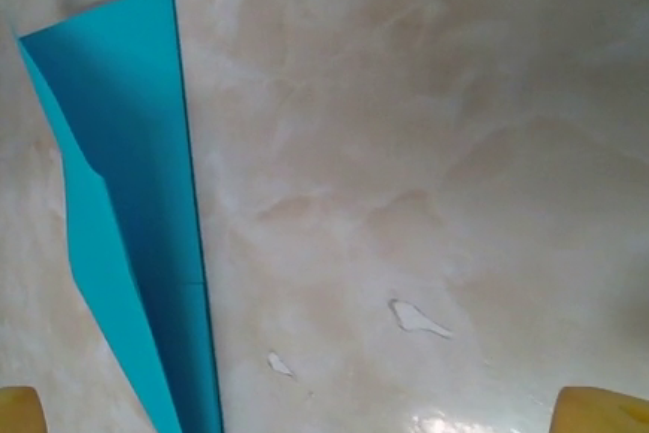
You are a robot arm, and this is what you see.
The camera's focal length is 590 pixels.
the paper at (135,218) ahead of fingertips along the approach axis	11.1 cm
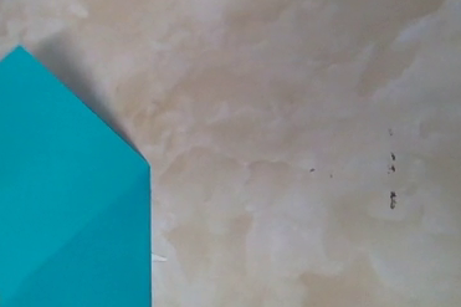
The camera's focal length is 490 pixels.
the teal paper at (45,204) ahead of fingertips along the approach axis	12.0 cm
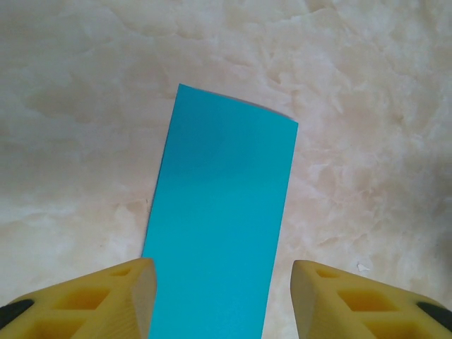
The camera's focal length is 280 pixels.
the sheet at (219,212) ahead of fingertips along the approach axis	9.5 cm
